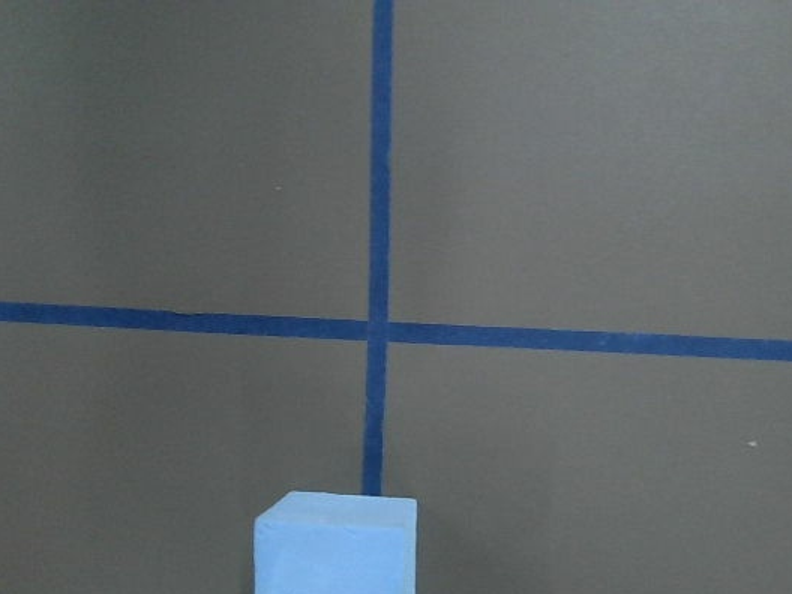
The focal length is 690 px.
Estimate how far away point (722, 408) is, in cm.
32.8
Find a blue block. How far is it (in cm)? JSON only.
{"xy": [332, 554], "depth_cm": 27.2}
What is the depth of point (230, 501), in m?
0.34
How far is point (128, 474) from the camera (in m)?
0.34
